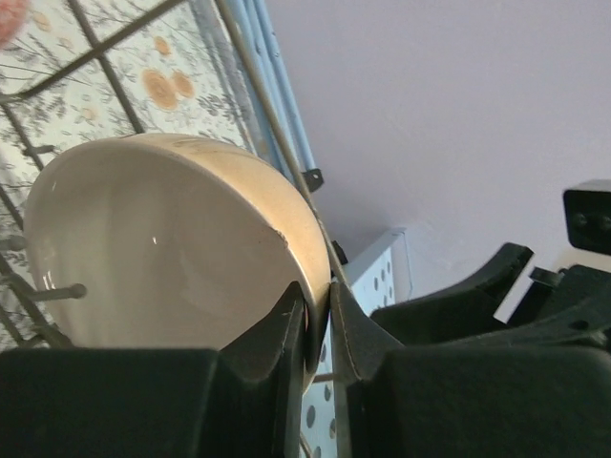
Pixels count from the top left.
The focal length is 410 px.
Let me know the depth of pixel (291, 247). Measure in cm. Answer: 12.1 cm.
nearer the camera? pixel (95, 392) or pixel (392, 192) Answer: Pixel (95, 392).
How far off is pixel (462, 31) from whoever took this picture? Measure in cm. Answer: 56.4 cm.
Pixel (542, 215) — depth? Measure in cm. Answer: 60.7 cm.
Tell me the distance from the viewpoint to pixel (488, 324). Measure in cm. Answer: 25.5 cm.
